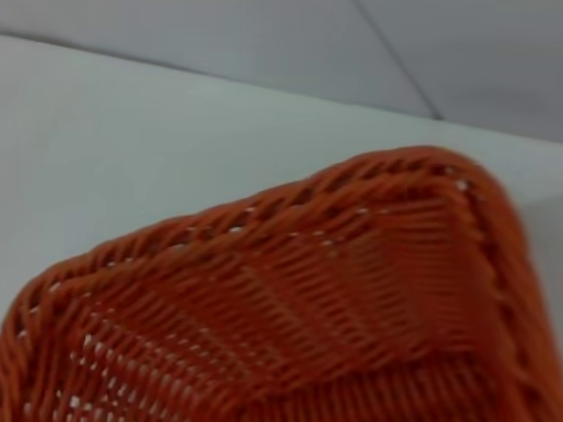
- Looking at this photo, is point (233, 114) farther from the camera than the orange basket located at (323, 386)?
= yes
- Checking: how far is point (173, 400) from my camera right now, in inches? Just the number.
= 13.3
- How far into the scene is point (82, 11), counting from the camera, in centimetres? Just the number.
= 50.4
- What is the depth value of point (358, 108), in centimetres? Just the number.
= 41.1
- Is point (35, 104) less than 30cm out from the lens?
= no
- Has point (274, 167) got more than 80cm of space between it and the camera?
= no
